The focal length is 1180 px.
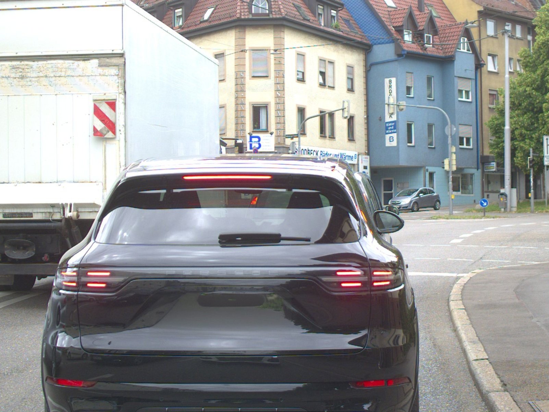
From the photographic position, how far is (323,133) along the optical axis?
72358 mm

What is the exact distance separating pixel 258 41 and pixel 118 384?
64.2m

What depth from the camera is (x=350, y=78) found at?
75.5 metres

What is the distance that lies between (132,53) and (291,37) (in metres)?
56.7

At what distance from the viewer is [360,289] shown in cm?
564

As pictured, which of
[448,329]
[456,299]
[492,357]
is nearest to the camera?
[492,357]

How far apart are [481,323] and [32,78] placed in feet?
18.6

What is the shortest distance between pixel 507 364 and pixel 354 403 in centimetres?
380

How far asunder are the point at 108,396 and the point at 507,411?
9.74ft

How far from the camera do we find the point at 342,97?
2939 inches

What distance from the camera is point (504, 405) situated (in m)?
7.61

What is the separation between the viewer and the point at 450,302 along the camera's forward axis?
46.5ft

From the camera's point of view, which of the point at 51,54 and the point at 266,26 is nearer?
the point at 51,54

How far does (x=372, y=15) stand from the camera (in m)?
79.2

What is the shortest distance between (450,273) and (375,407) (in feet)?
43.9

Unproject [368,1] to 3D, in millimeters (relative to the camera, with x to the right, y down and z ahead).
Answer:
(6353, -13693, 79265)

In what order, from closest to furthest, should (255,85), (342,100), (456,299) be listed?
(456,299) < (255,85) < (342,100)

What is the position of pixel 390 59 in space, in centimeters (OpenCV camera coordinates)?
(774, -968, 7846)

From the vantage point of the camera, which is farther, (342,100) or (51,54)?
(342,100)

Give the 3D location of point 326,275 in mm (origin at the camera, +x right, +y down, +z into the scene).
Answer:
(249, 334, 5665)

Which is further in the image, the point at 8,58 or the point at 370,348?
the point at 8,58

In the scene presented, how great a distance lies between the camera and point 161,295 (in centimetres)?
573

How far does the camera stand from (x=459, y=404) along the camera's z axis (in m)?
7.93
